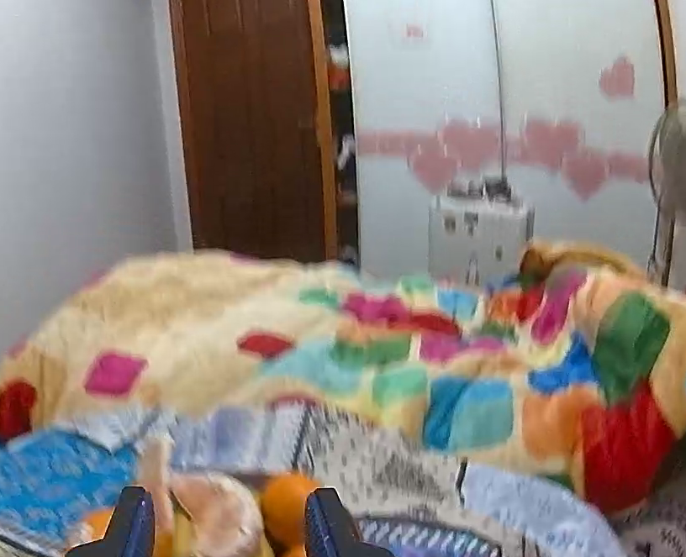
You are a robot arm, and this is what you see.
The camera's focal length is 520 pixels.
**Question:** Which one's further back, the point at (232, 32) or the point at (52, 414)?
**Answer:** the point at (232, 32)

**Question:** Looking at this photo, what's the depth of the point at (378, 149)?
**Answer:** 2142 millimetres

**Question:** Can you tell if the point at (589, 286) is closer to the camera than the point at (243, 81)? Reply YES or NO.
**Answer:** YES

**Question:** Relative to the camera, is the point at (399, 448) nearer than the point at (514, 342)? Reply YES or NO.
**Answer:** YES

